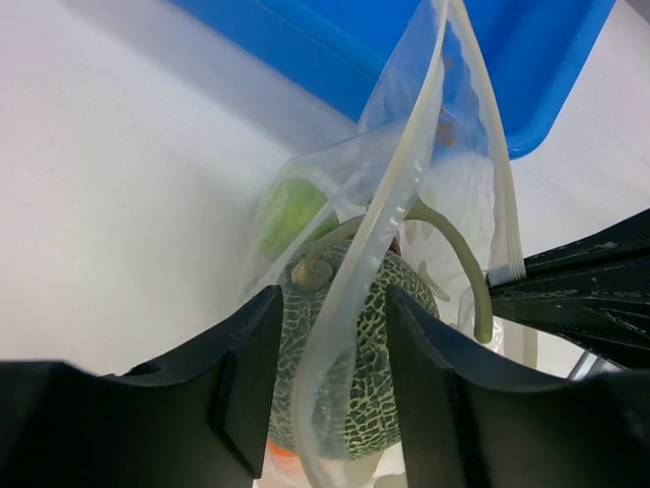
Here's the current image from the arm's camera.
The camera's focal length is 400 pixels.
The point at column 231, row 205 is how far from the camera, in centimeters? 35.3
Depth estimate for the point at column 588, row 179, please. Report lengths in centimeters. 42.6
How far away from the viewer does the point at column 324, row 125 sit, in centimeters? 38.0
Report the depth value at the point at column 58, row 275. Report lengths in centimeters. 31.9
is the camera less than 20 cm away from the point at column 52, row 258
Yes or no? No
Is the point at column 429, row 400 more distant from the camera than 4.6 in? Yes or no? No
